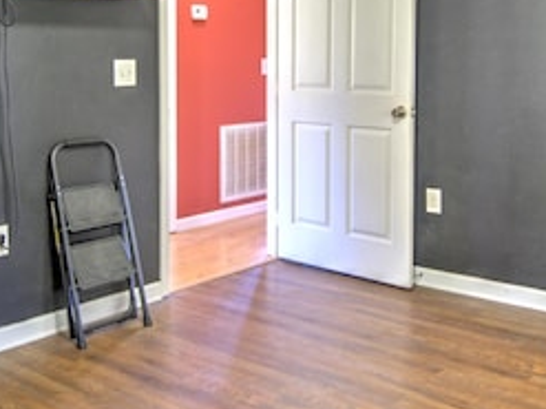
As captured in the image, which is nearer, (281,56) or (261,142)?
(281,56)

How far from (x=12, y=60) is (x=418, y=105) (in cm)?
203

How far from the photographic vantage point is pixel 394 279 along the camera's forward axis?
4038mm

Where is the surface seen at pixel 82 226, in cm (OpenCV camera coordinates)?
(-82, 9, 333)

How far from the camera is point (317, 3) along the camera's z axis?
4.09 meters

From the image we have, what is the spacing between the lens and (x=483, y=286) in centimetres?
386

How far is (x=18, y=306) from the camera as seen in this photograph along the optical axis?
10.6 ft

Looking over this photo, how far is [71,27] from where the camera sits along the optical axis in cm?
324

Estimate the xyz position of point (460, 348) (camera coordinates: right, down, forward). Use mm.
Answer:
(766, 572, 3222)

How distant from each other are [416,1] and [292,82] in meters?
0.86

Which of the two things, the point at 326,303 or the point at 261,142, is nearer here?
the point at 326,303

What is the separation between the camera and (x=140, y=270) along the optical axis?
11.5 ft

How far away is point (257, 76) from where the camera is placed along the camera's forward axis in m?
5.74

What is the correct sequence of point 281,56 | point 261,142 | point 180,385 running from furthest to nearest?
1. point 261,142
2. point 281,56
3. point 180,385

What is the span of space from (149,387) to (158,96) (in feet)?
4.72

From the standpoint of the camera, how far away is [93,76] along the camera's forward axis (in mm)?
3372

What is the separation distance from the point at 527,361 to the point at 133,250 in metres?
1.71

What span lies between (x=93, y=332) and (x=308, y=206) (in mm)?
1489

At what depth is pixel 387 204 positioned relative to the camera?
4016 millimetres

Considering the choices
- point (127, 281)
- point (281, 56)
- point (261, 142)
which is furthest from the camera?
point (261, 142)

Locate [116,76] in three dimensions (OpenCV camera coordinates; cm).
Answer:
(-73, -60, 346)

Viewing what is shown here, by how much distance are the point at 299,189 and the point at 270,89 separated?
60cm

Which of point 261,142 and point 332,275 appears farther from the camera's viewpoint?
point 261,142
